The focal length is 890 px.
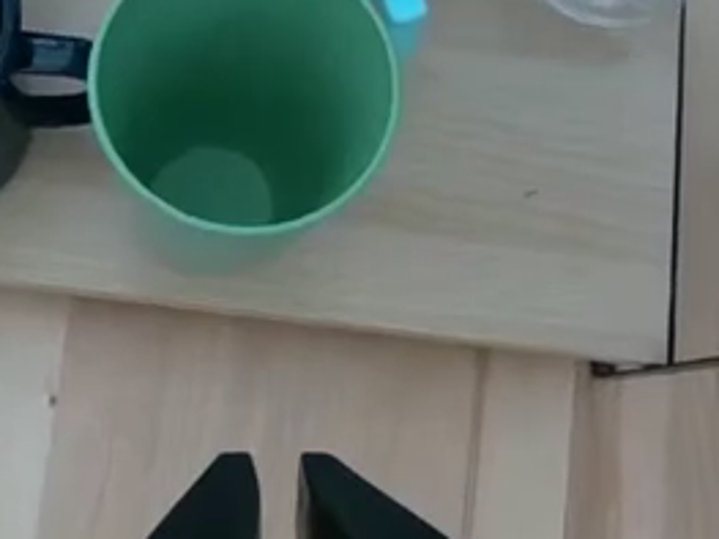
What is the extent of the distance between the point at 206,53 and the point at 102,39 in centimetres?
6.4

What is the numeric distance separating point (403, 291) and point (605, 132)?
115mm

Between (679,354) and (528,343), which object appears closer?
(528,343)

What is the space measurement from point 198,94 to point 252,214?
0.201 ft

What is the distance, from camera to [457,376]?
1.368ft

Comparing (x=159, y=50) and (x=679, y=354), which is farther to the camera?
(x=679, y=354)

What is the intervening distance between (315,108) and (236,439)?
0.514 ft

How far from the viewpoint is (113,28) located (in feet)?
0.800

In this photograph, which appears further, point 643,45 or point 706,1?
point 706,1

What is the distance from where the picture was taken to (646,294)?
0.399m

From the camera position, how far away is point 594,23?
16.24 inches

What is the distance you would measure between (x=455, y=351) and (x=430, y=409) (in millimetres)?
29

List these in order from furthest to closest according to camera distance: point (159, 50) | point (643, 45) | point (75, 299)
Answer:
1. point (643, 45)
2. point (75, 299)
3. point (159, 50)

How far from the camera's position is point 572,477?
0.420m

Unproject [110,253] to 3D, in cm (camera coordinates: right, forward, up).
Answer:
(-10.0, 34.8, 0.7)

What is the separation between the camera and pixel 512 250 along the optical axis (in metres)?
0.389

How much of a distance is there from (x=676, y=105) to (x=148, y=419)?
0.879 ft

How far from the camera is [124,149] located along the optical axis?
0.924 ft

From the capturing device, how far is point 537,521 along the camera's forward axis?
411 millimetres

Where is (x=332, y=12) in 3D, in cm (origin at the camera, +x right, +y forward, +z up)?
(-0.9, 26.8, 7.5)

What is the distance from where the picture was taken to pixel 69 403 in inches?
14.63

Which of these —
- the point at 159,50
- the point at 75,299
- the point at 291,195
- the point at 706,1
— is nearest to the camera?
the point at 159,50

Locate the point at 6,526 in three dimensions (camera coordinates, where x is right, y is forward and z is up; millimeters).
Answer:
(-151, 354, -110)
